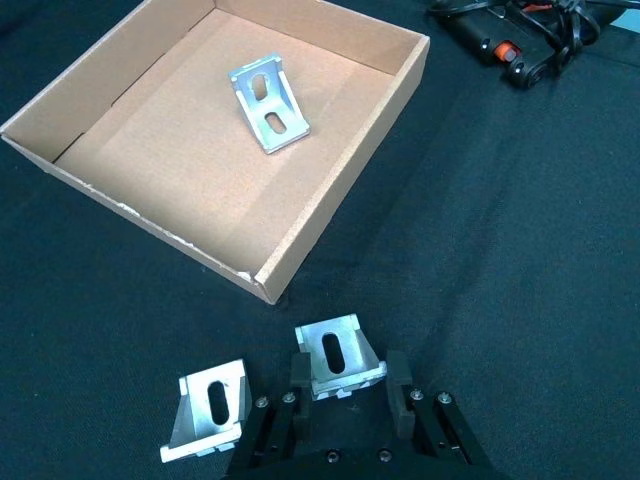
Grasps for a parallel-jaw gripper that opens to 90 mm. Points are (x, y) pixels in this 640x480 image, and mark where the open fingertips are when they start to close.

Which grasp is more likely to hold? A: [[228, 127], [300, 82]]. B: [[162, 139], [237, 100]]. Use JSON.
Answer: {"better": "A", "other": "finger_hits_object"}

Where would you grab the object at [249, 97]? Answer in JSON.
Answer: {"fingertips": [[231, 127], [303, 90]]}

